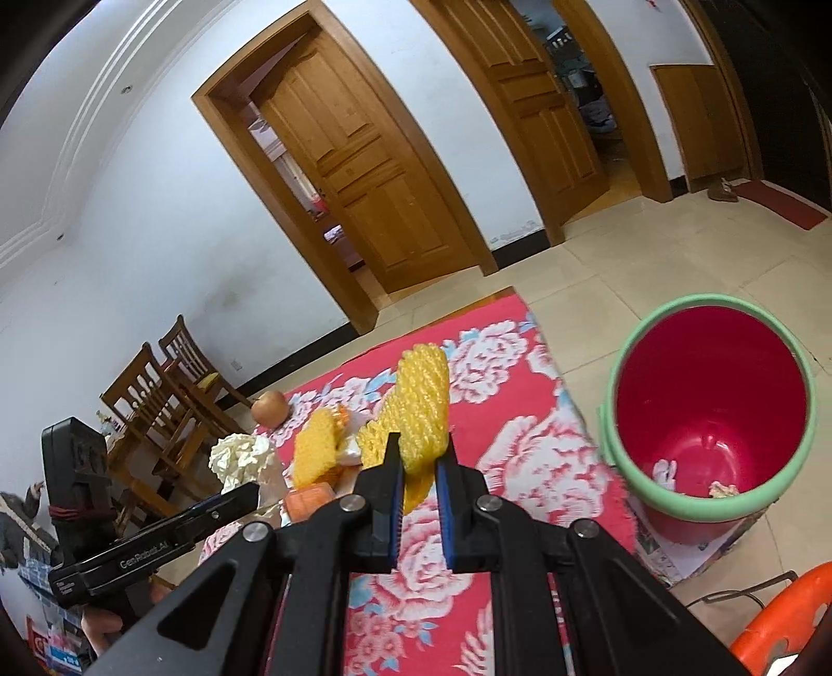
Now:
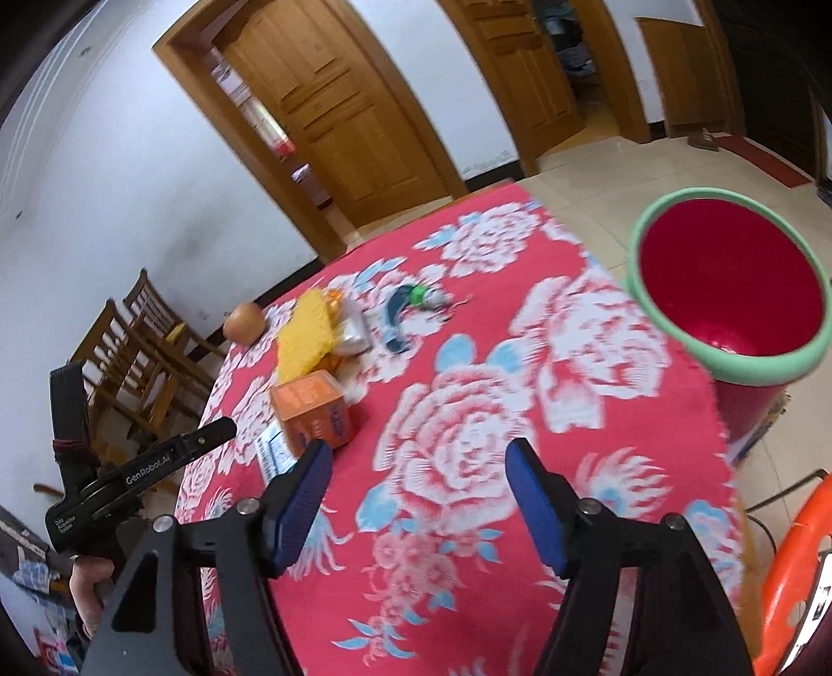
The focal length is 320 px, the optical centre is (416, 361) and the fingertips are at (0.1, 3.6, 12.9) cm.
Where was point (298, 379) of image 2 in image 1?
[306, 487]
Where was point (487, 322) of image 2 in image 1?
[462, 455]
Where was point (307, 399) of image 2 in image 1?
[311, 508]
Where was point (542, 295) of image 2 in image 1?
[510, 434]
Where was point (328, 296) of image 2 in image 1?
[337, 411]
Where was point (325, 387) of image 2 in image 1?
[325, 500]
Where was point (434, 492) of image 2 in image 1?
[397, 589]
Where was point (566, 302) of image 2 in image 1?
[527, 445]
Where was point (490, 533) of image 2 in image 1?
[429, 625]
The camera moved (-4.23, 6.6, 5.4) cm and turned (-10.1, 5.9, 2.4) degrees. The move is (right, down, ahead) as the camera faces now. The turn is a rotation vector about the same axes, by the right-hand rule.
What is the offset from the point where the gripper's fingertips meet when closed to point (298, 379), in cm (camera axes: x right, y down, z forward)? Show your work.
In image 1: (306, 487)
Lens distortion: too large to triangulate
Depth by eye ≈ 23.5 cm
Right of the camera ≈ -9.2 cm
Down from the camera ≈ 1.4 cm
Offset = (right, down, depth) - fingertips = (-9.2, 1.4, 23.5) - (0.1, 3.6, 12.9) = (-9.3, -2.2, 10.6) cm
Would the fingertips close on that exact spot? no
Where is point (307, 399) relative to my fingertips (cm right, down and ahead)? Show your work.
In image 1: (311, 508)
Lens distortion: too large to triangulate
Depth by eye ≈ 21.4 cm
Right of the camera ≈ -7.7 cm
Down from the camera ≈ 2.6 cm
Offset = (right, down, depth) - fingertips = (-7.7, 2.6, 21.4) - (0.1, 3.6, 12.9) = (-7.8, -1.0, 8.5) cm
Would the fingertips close on that exact spot? no
